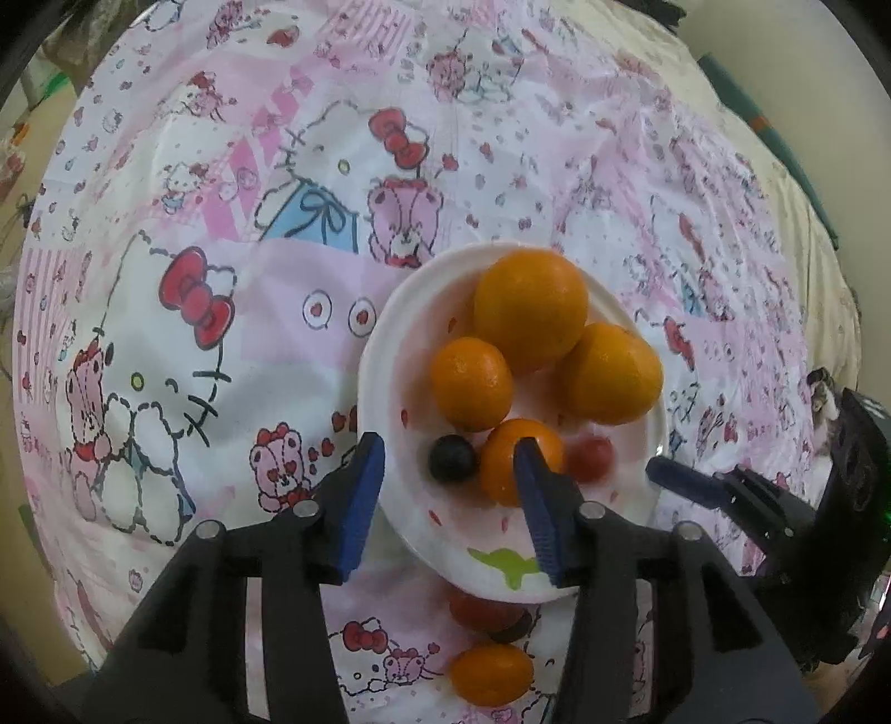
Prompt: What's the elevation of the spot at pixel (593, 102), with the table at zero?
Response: Around 2.2 cm.

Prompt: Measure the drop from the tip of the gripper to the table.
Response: Around 1.8 cm.

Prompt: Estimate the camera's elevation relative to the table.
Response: Around 14.5 cm.

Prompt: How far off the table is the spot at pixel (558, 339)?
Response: Around 2.1 cm.

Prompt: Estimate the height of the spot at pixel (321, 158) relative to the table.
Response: Around 0.0 cm.

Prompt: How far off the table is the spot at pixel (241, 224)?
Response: Around 0.0 cm.

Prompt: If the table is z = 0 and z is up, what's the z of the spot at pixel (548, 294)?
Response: Around 3.4 cm.

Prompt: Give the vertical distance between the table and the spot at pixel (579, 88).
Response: Around 2.5 cm.

